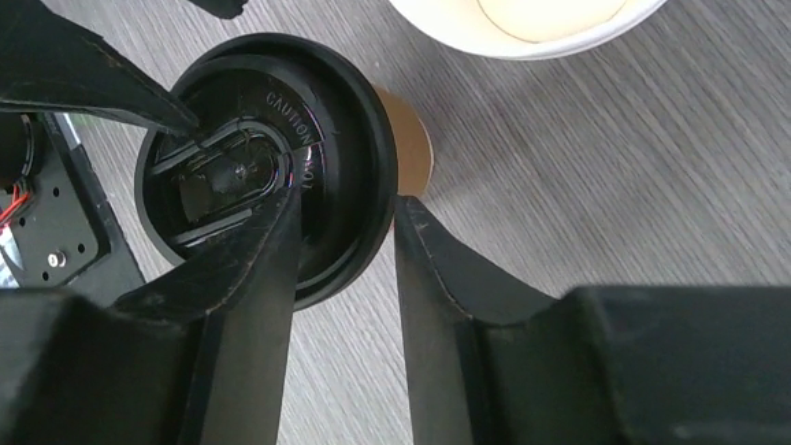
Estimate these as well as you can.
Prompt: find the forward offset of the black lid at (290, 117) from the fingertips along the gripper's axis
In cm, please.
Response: 2.3

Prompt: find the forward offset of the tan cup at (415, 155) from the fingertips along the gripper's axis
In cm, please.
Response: 5.0

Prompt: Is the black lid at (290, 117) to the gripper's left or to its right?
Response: left

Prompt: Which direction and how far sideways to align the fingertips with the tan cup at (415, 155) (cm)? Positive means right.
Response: 2.6

